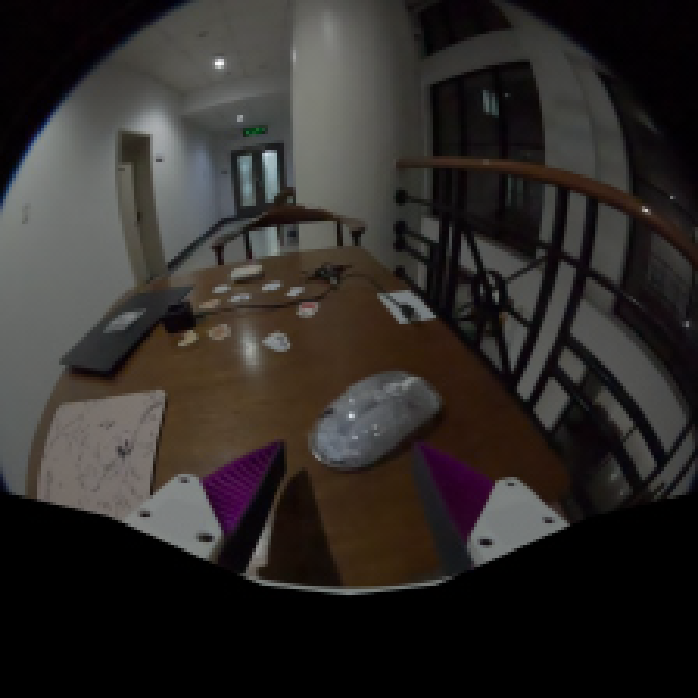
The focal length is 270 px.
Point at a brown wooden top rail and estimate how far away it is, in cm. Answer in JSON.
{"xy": [425, 163], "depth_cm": 99.6}
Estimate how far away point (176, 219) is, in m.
3.360
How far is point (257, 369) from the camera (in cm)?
30.4
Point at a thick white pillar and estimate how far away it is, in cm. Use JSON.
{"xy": [338, 148], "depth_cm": 121.6}
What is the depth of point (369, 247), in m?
1.543
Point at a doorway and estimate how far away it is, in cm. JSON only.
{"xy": [257, 172], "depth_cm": 543.6}
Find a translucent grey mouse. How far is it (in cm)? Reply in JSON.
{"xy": [378, 409], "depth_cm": 22.3}
